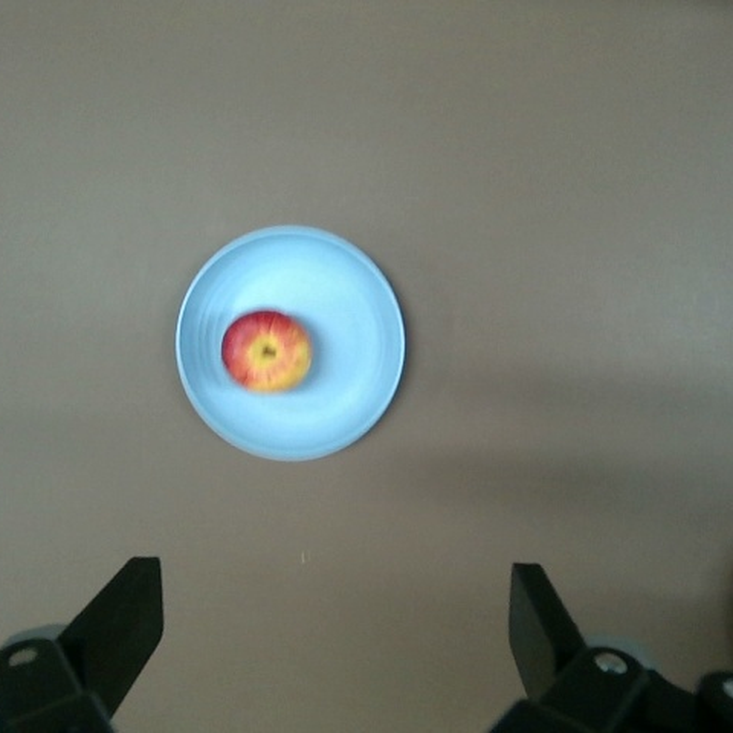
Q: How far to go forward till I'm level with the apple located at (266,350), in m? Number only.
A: 0.32
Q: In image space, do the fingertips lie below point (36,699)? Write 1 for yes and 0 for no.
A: 0
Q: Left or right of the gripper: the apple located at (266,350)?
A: left
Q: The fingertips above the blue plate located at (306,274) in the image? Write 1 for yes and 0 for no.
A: 0
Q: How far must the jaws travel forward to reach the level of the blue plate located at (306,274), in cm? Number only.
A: 37
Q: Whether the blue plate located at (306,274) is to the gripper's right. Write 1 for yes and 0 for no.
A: 0
